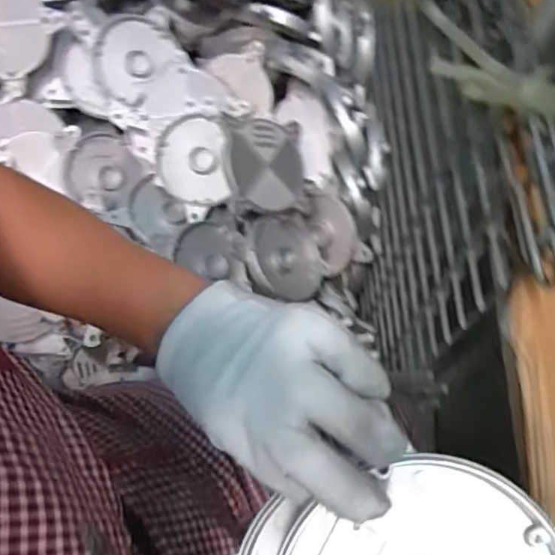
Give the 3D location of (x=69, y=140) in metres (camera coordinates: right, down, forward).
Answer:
(-0.322, -0.210, 0.929)

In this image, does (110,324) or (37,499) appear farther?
(110,324)

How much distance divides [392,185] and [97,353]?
0.51 meters

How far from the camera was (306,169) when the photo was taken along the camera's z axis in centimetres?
96.6

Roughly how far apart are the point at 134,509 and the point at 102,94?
2.451 feet

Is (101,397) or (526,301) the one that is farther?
(101,397)

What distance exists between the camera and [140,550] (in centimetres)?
37.3

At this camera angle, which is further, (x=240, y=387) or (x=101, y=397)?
(x=101, y=397)

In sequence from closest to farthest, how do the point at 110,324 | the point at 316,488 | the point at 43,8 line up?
the point at 316,488 < the point at 110,324 < the point at 43,8

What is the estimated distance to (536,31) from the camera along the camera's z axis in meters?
0.42

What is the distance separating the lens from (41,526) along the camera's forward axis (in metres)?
0.25

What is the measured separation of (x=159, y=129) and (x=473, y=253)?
58.4 centimetres

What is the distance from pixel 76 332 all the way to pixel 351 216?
1.524 ft

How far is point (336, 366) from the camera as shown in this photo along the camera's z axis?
0.25 metres

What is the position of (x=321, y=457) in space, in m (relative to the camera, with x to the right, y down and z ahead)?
(0.019, 0.077, 0.237)

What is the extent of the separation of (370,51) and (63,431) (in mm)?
787

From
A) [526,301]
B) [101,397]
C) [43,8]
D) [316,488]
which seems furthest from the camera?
[43,8]

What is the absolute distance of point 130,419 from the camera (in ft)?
1.60

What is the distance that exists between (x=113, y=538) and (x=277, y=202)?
2.169ft

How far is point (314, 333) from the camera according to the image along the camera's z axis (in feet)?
0.82

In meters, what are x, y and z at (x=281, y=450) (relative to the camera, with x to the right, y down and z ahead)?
(0.002, 0.074, 0.237)

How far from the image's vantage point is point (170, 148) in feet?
2.90

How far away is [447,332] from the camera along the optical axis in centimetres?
58.6
